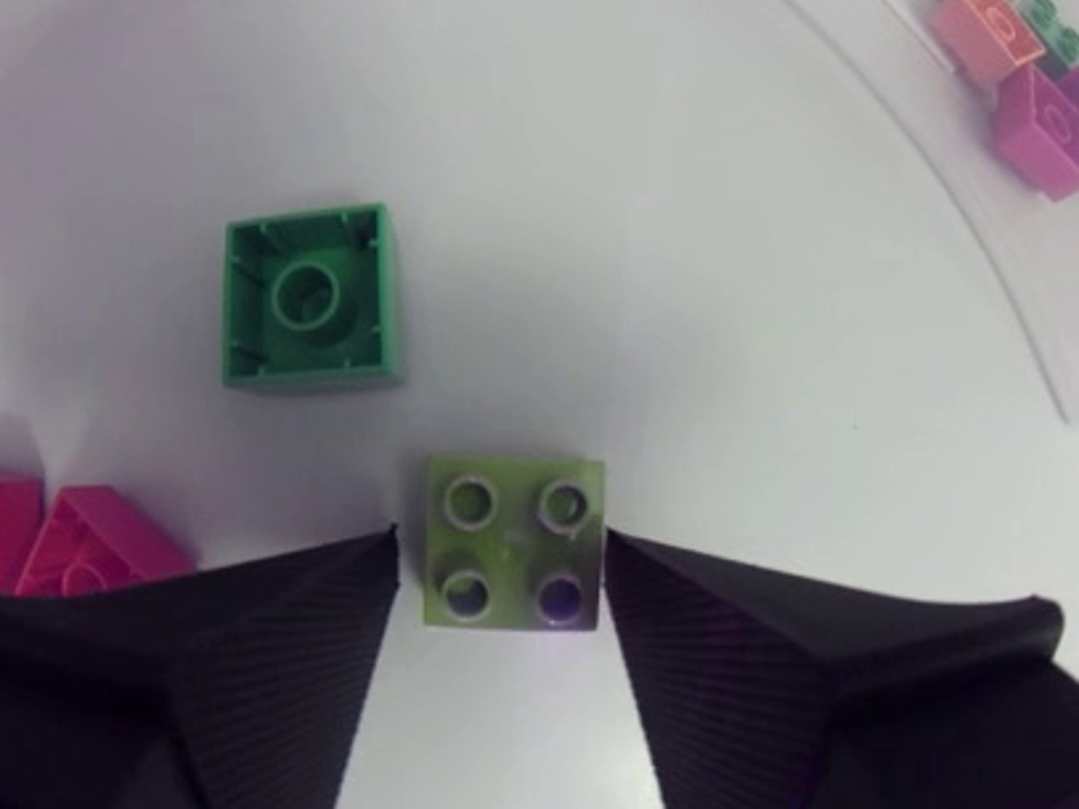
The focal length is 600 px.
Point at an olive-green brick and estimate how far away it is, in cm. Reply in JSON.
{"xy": [512, 542], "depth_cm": 10.2}
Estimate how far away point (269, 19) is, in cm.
13.4
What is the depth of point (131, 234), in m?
0.126
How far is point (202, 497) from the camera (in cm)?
12.0
